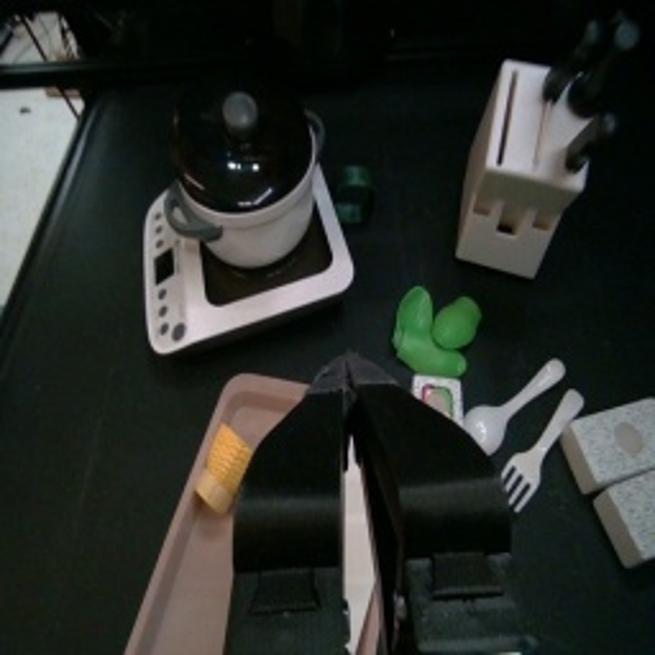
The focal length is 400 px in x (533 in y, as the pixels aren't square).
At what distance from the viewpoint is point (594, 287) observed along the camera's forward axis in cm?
37.7

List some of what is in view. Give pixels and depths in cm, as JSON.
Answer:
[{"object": "white knife block", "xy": [530, 167], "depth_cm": 31.8}, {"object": "rice cooker", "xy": [236, 180], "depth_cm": 28.3}, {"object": "pink cutting board", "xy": [198, 571], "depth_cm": 26.4}]

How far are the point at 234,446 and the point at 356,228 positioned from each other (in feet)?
0.71

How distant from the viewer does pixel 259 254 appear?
31.2 cm

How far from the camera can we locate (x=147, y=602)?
24.7 cm

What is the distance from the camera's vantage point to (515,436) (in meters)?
0.31

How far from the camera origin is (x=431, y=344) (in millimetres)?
334

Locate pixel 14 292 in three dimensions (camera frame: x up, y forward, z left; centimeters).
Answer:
(2.3, 36.7, 29.2)

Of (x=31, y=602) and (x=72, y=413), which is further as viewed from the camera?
(x=72, y=413)

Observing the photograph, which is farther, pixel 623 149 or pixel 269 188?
pixel 623 149

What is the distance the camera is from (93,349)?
0.34 metres

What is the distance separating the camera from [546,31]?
56.5cm

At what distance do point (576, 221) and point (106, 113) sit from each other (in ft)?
1.86

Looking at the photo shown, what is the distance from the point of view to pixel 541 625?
0.830 feet

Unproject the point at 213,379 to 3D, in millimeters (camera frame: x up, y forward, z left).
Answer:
(-34, 330, 95)

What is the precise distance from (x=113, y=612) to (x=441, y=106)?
52.4 centimetres

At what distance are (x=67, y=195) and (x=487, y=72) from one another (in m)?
0.55
